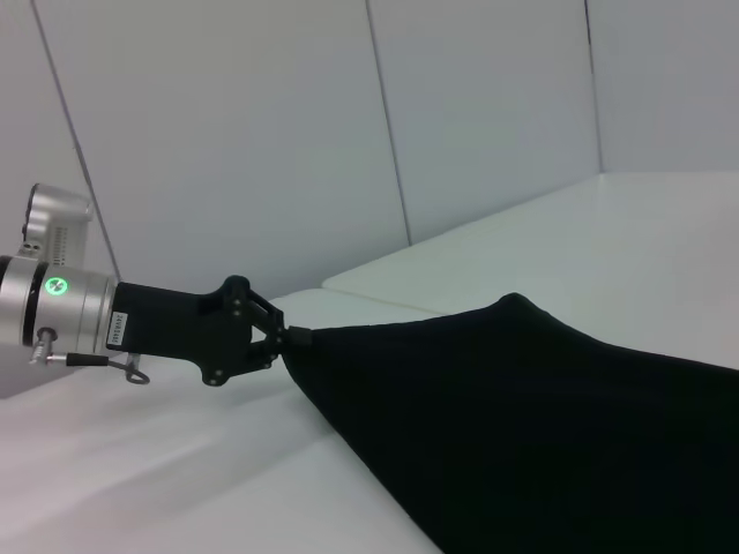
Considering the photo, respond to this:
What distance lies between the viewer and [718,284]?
605 millimetres

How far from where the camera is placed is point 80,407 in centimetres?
61.9

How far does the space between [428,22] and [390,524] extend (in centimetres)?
77.4

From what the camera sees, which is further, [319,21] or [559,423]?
[319,21]

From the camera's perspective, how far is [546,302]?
25.24 inches

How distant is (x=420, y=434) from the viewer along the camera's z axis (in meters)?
0.45

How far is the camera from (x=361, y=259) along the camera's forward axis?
0.99 metres

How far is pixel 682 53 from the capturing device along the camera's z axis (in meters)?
1.01

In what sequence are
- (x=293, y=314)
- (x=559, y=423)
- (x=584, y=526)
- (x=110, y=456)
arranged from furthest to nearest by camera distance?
(x=293, y=314) → (x=110, y=456) → (x=559, y=423) → (x=584, y=526)

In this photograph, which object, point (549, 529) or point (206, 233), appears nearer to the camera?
point (549, 529)

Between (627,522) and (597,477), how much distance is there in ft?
0.13

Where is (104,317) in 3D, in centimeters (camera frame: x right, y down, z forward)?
(-17.6, 2.5, 45.6)

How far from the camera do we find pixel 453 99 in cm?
101.4

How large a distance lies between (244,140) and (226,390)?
1.313 ft

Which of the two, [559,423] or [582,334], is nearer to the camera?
[559,423]

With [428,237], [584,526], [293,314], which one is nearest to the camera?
[584,526]

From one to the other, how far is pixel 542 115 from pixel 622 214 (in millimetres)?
265

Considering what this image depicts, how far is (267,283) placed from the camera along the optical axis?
931 millimetres

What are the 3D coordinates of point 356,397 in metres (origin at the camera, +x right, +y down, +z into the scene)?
(-0.015, 0.087, 0.508)

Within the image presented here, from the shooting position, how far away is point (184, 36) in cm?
82.5

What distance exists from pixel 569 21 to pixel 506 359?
754 mm

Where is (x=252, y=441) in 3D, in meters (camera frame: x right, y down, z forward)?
(-0.087, 0.114, 0.491)

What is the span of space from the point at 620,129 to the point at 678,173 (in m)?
0.12
